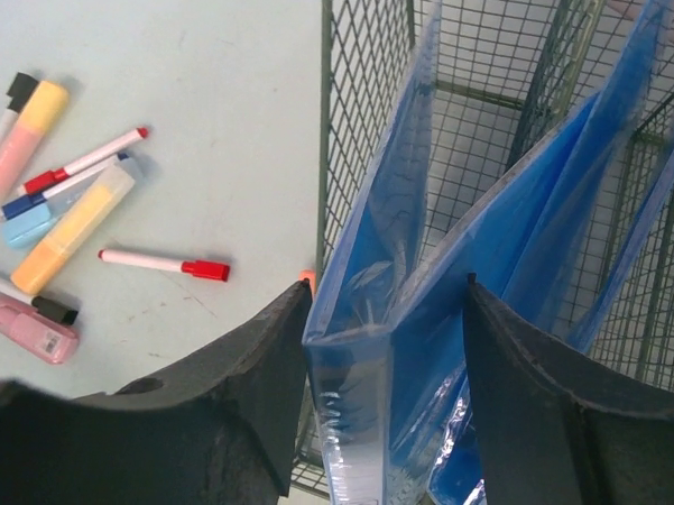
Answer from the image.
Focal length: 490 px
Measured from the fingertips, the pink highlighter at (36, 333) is 13 in away.
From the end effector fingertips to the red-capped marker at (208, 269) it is 10 in.
